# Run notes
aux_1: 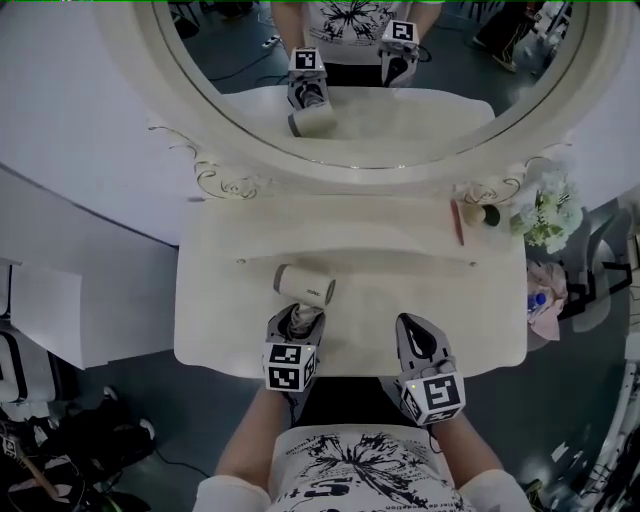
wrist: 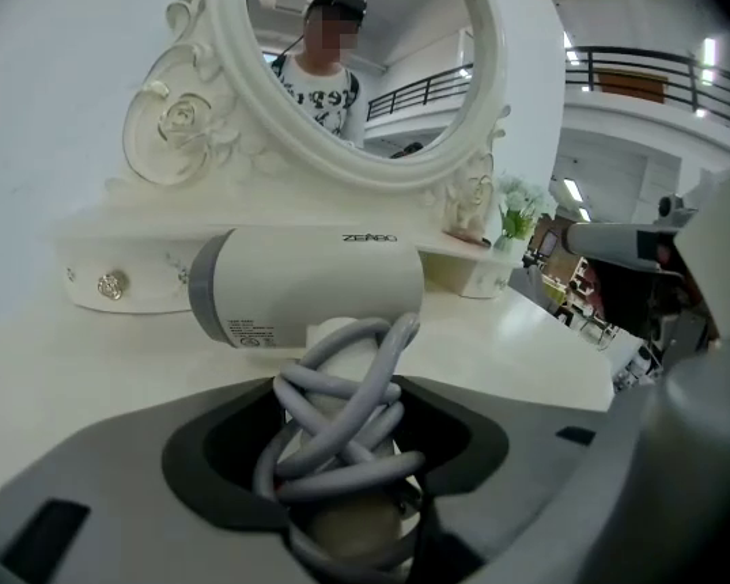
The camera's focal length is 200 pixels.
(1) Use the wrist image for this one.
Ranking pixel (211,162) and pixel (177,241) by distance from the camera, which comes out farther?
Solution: pixel (211,162)
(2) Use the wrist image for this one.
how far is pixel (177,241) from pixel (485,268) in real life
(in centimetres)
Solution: 44.0
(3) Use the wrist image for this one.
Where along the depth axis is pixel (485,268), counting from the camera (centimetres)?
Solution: 35.4
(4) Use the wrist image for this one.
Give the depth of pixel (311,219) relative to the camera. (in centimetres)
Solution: 27.5
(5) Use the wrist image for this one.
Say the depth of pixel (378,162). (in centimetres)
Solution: 27.0
